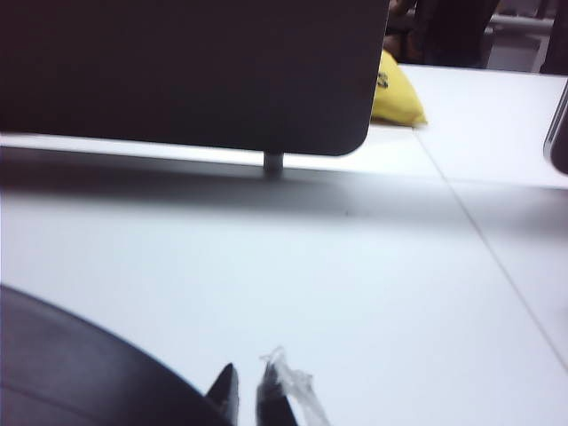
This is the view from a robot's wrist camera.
### From the camera's point of view, which is nearer: the spot at pixel (255, 156) or the spot at pixel (482, 342)? Tell me briefly.
Closer: the spot at pixel (482, 342)

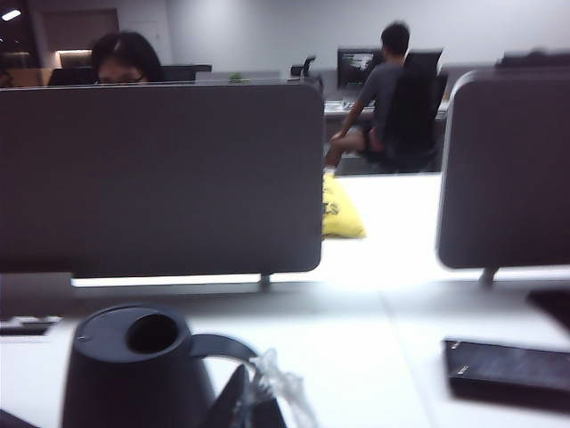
### From the camera's point of view, which is nearer: the spot at pixel (50, 377) or the spot at pixel (484, 37)? Tell me briefly.
Closer: the spot at pixel (50, 377)

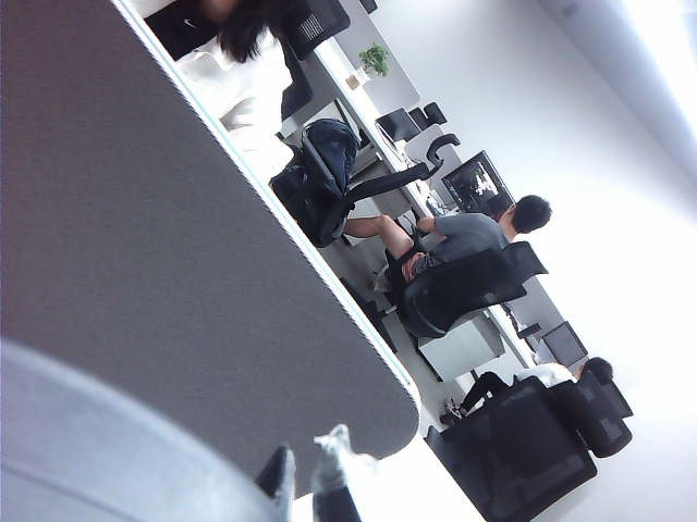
### From the camera's point of view, which is nearer: the spot at pixel (590, 500) or the spot at pixel (251, 397)? Tell me briefly.
Closer: the spot at pixel (251, 397)

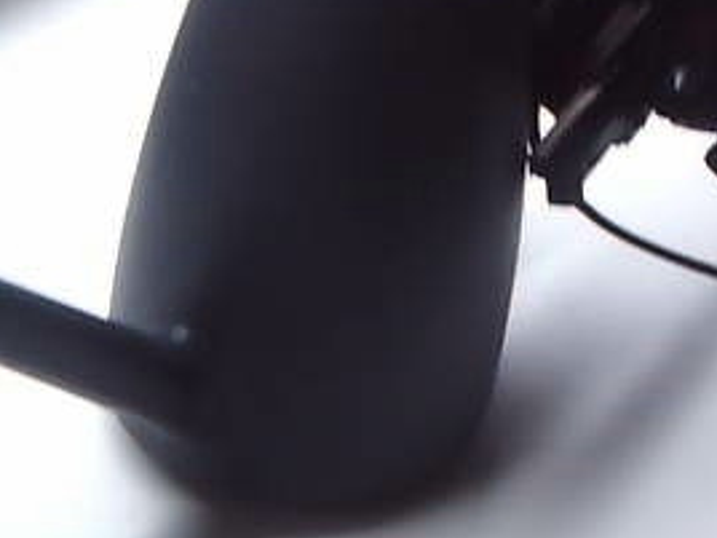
### From the camera's point of view, which is nearer: the spot at pixel (70, 28) or the spot at pixel (116, 282)? Tell me briefly.
Closer: the spot at pixel (116, 282)

